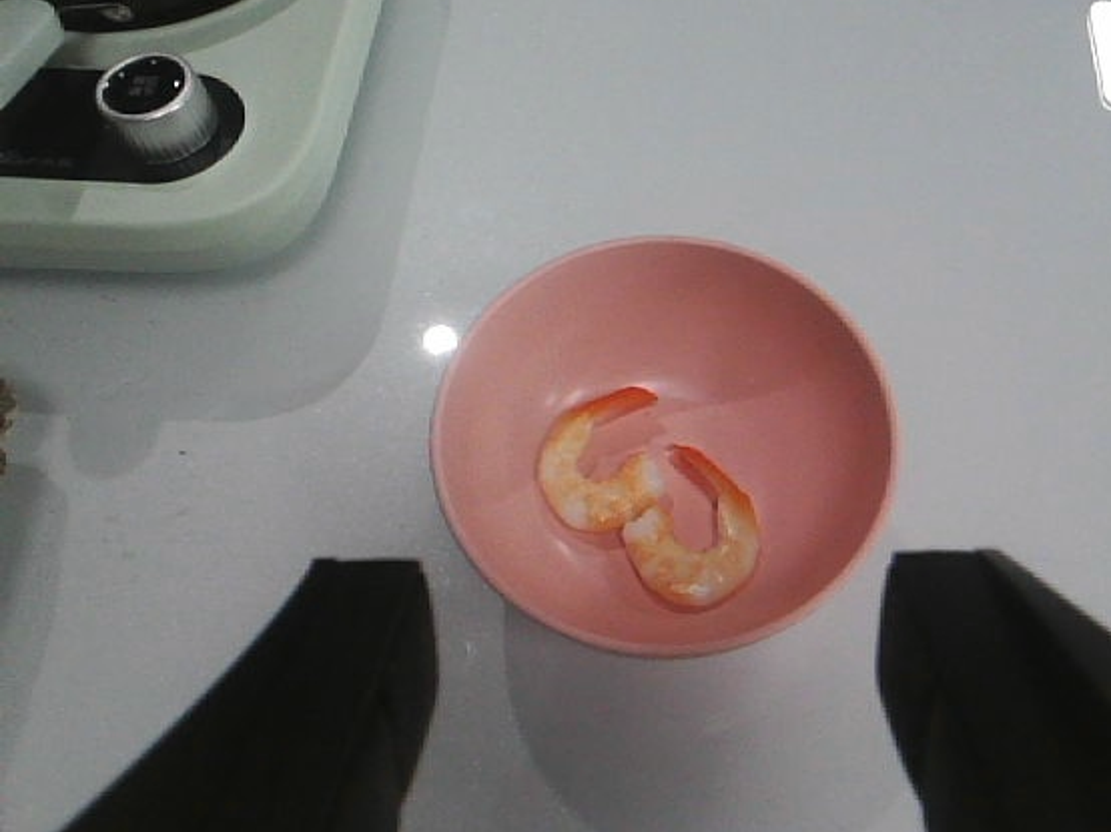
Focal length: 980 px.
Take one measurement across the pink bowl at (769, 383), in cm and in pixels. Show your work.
Real size: about 13.3 cm
Edge pixels: (432, 447), (895, 447)
Size in the image = 895 - 432 = 463 px
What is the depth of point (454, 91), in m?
0.436
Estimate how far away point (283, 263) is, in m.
0.389
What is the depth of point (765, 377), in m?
0.335
